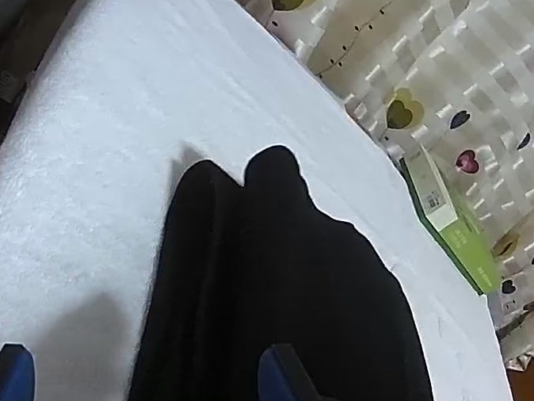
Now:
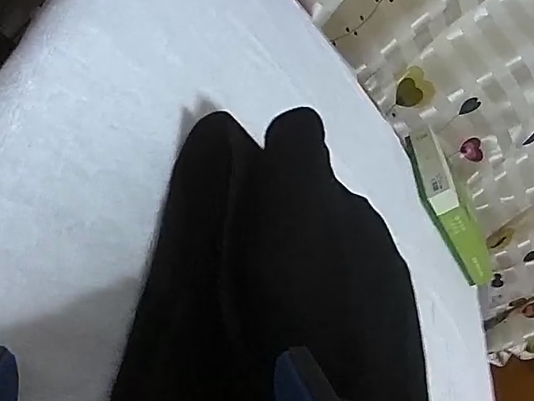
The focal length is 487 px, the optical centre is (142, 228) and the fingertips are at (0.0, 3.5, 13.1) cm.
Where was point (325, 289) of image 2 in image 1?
[308, 310]
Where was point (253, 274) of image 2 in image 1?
[241, 304]
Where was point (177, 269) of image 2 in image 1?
[175, 307]
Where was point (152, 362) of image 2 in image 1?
[156, 388]
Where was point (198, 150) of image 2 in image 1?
[186, 199]
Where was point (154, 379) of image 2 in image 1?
out of view
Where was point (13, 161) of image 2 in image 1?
[21, 223]
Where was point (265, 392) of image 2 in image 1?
[253, 398]
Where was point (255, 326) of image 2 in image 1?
[246, 349]
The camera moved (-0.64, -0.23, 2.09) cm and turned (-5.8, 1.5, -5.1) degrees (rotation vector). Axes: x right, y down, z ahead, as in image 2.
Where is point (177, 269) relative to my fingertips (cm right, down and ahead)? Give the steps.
In image 1: (175, 307)
Lens distortion: small
Without the rotation = (175, 307) rotated by (5.8, -1.5, 5.1) degrees = (157, 259)
Shift in x = 157 - 177 = -20 px
Pixels from centre = 157 - 142 = 15 px
Depth = (focal length * move right - pixels from centre * move ahead) / shift = (487 * (-0.64) - 15 * 2.09) / (-20) = (-311.68 - 31.35) / (-20) = -343.03 / (-20) = 17.2 cm
Right of the camera = (x - centre x) * depth / focal length = (177 - 142) * 17.2 / 487 = 1.2 cm
Down from the camera = (y - centre y) * depth / focal length = (269 - 228) * 17.2 / 487 = 1.4 cm
Offset = (right, down, depth) - fingertips = (1.2, 1.4, 17.2) - (0.0, 3.5, 13.1) = (1.2, -2.1, 4.1) cm
Between the fingers? no
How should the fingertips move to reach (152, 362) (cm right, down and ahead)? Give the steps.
In image 1: (156, 388)
Lens distortion: too large to triangulate
Depth: about 14.5 cm
Right of the camera = (x - centre x) * depth / focal length = (152 - 142) * 14.5 / 487 = 0.3 cm
Down from the camera = (y - centre y) * depth / focal length = (362 - 228) * 14.5 / 487 = 4.0 cm
Offset = (right, down, depth) - fingertips = (0.3, 4.0, 14.5) - (0.0, 3.5, 13.1) = (0.3, 0.5, 1.4) cm
Between the fingers? maybe
